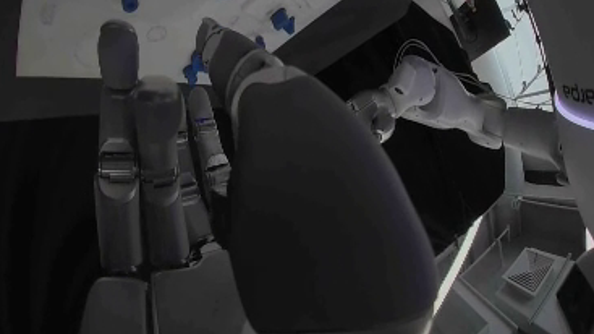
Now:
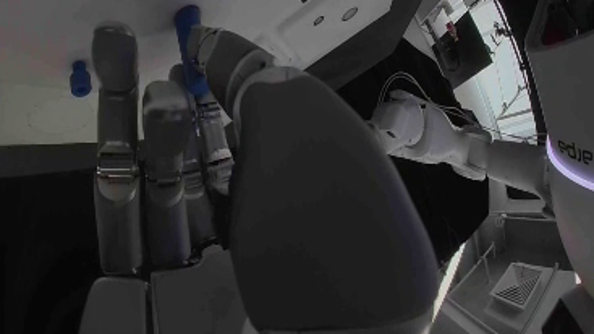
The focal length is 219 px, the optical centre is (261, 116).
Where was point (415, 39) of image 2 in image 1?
[432, 9]
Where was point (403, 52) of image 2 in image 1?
[420, 21]
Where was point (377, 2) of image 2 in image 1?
out of view
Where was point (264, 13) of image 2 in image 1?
out of view
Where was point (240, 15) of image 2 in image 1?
out of view
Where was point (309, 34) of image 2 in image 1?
out of view
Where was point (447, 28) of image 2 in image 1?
out of view
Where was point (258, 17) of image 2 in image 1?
out of view
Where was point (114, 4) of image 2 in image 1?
out of view
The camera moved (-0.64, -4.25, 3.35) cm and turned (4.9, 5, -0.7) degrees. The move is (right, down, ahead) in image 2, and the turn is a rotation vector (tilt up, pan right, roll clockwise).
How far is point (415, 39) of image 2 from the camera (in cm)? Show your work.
Same point in image 1: (432, 9)
Lens distortion: too large to triangulate
Depth: about 129.7 cm
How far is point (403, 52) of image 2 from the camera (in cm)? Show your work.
Same point in image 1: (420, 21)
Lens distortion: too large to triangulate
Depth: about 124.1 cm
